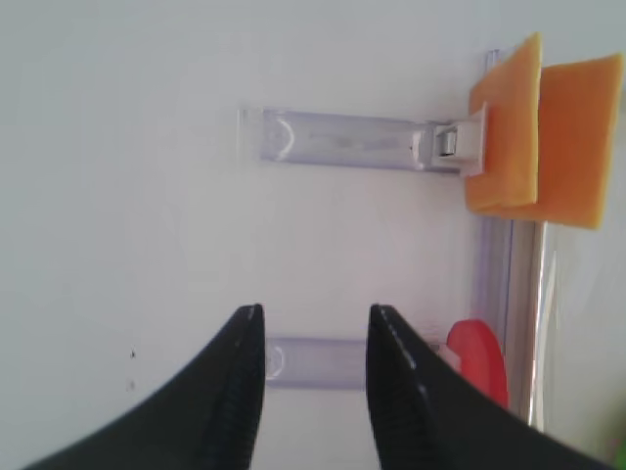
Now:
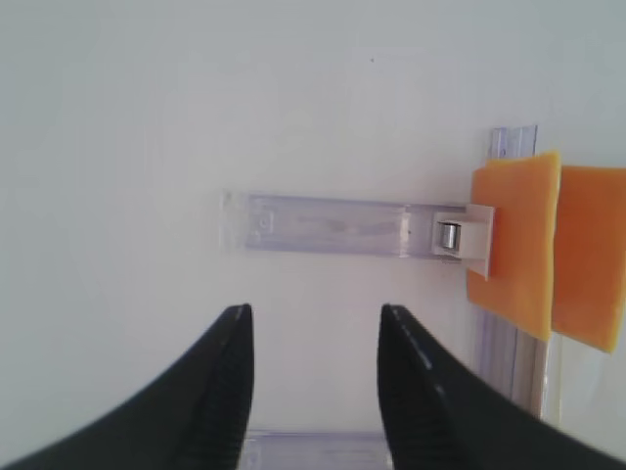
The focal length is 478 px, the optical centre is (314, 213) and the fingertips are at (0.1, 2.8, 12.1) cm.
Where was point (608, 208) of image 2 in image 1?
[588, 94]
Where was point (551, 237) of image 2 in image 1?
[535, 107]
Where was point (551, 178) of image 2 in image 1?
[534, 53]
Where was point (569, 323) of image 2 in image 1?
[557, 211]
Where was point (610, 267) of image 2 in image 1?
[592, 149]
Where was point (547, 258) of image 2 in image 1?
[531, 125]
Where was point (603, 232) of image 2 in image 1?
[584, 117]
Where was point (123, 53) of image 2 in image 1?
out of view
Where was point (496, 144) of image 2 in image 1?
[490, 64]
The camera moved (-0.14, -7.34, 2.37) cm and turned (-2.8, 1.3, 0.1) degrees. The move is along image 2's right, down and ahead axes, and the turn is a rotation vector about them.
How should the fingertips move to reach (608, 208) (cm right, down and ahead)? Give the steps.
Same point in image 1: (588, 94)
Lens distortion: small
Without the rotation = (588, 94) rotated by (2.8, -1.3, -0.1) degrees = (577, 70)
Shift in y = 70 - 208 = -138 px
Pixels from centre = 70 - 213 = -143 px
Depth = (focal length * move down - pixels from centre * move ahead) / shift = (478 * (-7.34) - (-143) * 2.37) / (-138) = (-3508.52 - (-338.91)) / (-138) = -3169.61 / (-138) = 23.0 cm
Right of the camera ~ 14.0 cm
Down from the camera ~ -0.3 cm
From the fingertips = (right, down, depth) - fingertips = (14.0, -0.3, 23.0) - (0.1, 2.8, 12.1) = (13.9, -3.1, 10.9) cm
Is that point where the fingertips would close? no
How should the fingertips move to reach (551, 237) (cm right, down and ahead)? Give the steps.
Same point in image 1: (535, 107)
Lens distortion: small
Without the rotation = (535, 107) rotated by (2.8, -1.3, -0.1) degrees = (524, 83)
Shift in y = 83 - 237 = -154 px
Pixels from centre = 83 - 213 = -130 px
Depth = (focal length * move down - pixels from centre * move ahead) / shift = (478 * (-7.34) - (-130) * 2.37) / (-154) = (-3508.52 - (-308.1)) / (-154) = -3200.42 / (-154) = 20.8 cm
Right of the camera = (x - centre x) * depth / focal length = (551 - 314) * 20.8 / 478 = 10.3 cm
Down from the camera = (y - centre y) * depth / focal length = (237 - 213) * 20.8 / 478 = 1.0 cm
From the fingertips = (right, down, depth) - fingertips = (10.3, 1.0, 20.8) - (0.1, 2.8, 12.1) = (10.2, -1.8, 8.7) cm
Is that point where the fingertips would close? no
